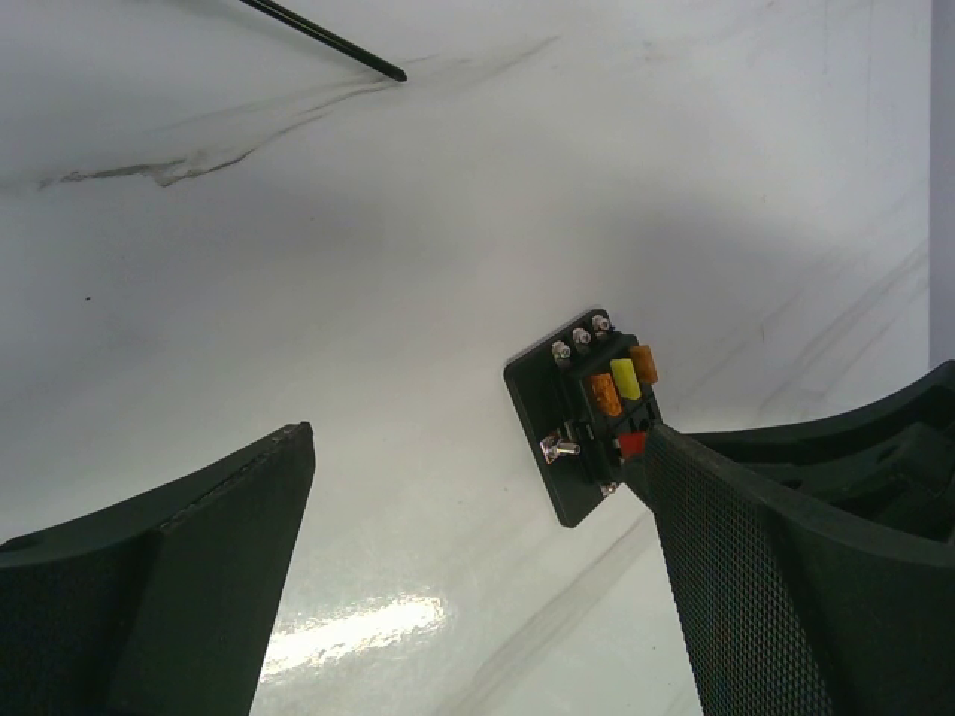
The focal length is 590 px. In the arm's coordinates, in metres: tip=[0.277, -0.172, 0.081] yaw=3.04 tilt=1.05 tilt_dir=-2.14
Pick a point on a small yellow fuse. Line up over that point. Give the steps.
Small yellow fuse: pixel (624, 376)
Spot straight below the gripper: (332, 413)
Gap right in the picture: about 0.131 m
Gap up in the picture: about 0.011 m
Picture right, in the arm's axes = (cos(yaw), sin(yaw)) = (cos(3.04), sin(3.04)) = (-0.995, 0.101)
Picture up, in the arm's axes = (-sin(yaw), cos(yaw)) = (-0.101, -0.995)
Move = gap right * picture right + gap up * picture up = 0.131 * (-0.995, 0.101) + 0.011 * (-0.101, -0.995) = (-0.131, 0.002) m
Goal = tip + move = (0.277, -0.172) + (-0.131, 0.002) = (0.146, -0.170) m
Length of the move = sqrt((-0.131)^2 + 0.002^2) = 0.131 m
Lined up already (within 0.02 m)? 0.131 >= 0.02, so no
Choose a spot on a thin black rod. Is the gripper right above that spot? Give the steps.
Thin black rod: pixel (309, 29)
Spot straight below the gripper: (332, 413)
Gap right in the picture: about -0.011 m
Gap up in the picture: about 0.132 m
Picture right, in the arm's axes = (cos(yaw), sin(yaw)) = (cos(3.04), sin(3.04)) = (-0.995, 0.101)
Picture up, in the arm's axes = (-sin(yaw), cos(yaw)) = (-0.101, -0.995)
Move = gap right * picture right + gap up * picture up = -0.011 * (-0.995, 0.101) + 0.132 * (-0.101, -0.995) = (-0.002, -0.132) m
Goal = tip + move = (0.277, -0.172) + (-0.002, -0.132) = (0.275, -0.304) m
Length of the move = sqrt((-0.002)^2 + (-0.132)^2) = 0.132 m
Lined up (within 0.02 m)? 0.132 >= 0.02, so no
